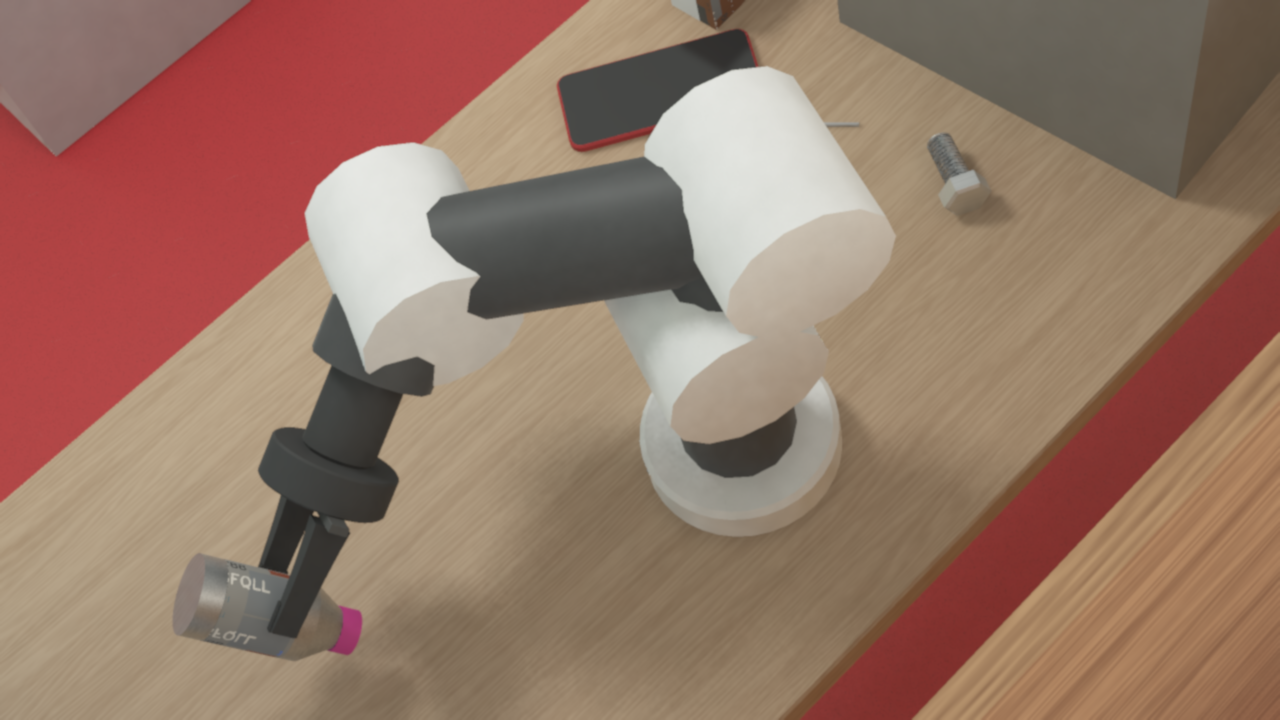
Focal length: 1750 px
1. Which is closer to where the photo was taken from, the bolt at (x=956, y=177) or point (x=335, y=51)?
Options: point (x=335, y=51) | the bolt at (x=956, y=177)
the bolt at (x=956, y=177)
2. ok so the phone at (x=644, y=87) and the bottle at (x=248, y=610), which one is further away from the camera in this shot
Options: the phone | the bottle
the phone
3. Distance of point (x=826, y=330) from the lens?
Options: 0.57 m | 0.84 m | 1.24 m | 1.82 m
1.24 m
